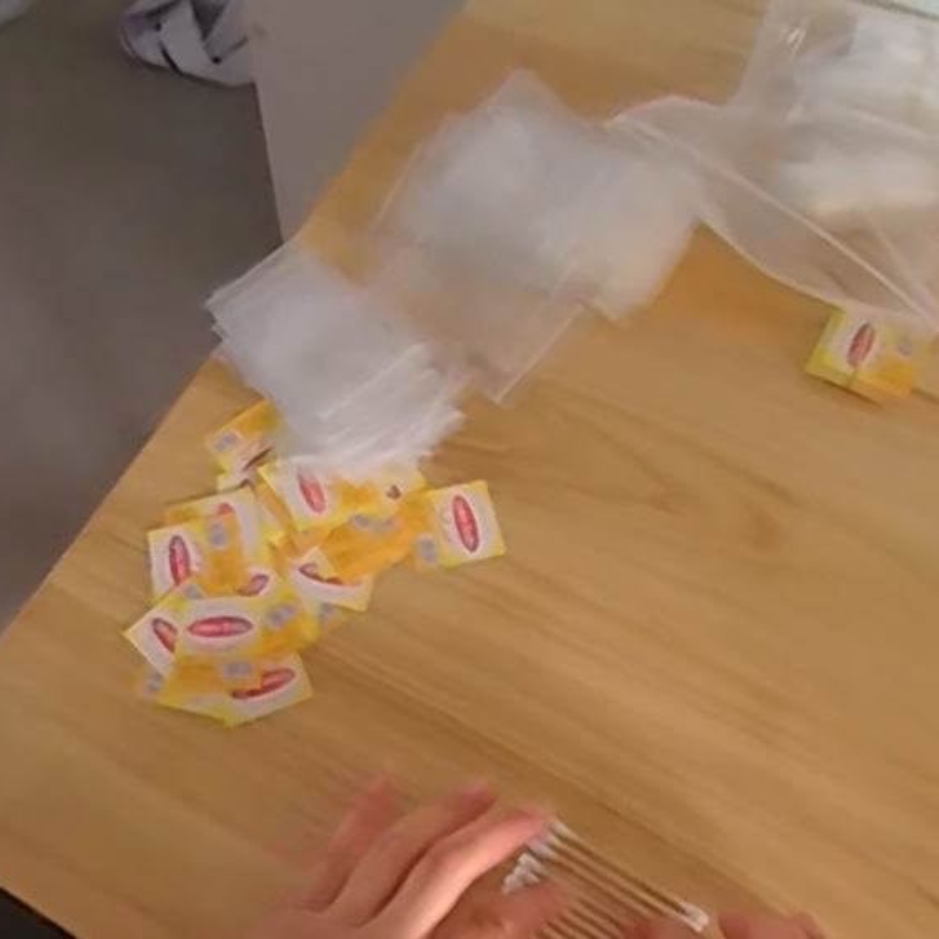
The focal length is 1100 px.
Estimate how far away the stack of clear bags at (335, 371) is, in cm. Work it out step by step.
Edge pixels: (228, 284), (423, 459)
True size: about 13.0 cm
Apparent size = sqrt((423 - 228)^2 + (459 - 284)^2) = 262 px
Depth = focal length * true size / apparent size = 1100 * 13.0 / 262 = 54.6 cm
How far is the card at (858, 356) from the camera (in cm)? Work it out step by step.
Edge pixels: (819, 336), (916, 377)
True size: about 5.2 cm
Apparent size = sqrt((916 - 819)^2 + (377 - 336)^2) = 105 px
Depth = focal length * true size / apparent size = 1100 * 5.2 / 105 = 54.5 cm
